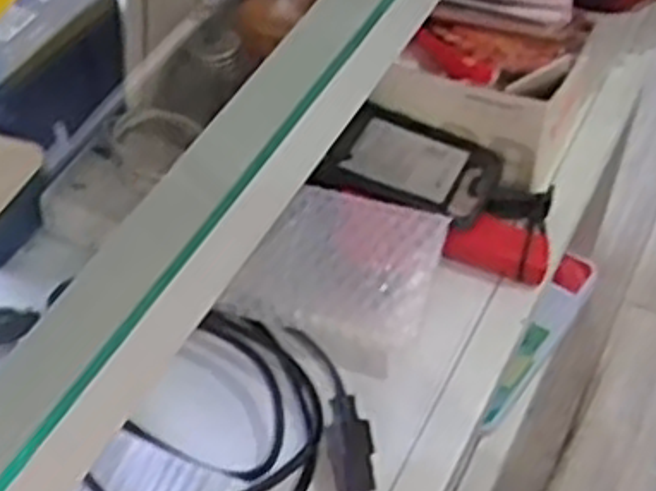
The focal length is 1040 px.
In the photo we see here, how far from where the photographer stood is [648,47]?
838 mm

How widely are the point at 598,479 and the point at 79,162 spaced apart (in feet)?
1.71

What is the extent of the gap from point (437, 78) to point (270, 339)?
0.20 m

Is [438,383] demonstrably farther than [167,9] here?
No

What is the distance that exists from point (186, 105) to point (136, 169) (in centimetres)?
6.7

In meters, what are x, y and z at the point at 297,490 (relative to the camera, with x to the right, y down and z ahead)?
(-0.017, 0.133, 0.576)

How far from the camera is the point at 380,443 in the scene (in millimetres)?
591

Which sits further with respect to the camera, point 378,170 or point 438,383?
point 378,170

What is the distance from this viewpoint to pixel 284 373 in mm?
613

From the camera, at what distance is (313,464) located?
593 millimetres

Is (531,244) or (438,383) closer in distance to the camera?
(438,383)

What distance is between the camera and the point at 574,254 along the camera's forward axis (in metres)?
1.01

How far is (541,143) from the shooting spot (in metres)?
0.69

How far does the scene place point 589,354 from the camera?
988mm

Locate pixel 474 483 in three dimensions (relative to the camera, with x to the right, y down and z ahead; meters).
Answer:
(0.124, 0.203, 0.918)

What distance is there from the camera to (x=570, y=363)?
3.192ft

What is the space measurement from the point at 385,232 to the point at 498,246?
85mm

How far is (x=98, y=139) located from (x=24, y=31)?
9.6 cm

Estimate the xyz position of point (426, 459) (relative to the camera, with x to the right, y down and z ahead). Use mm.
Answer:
(54, 119, 598)

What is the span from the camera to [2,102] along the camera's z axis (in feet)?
1.98

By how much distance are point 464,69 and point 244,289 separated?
0.647 feet
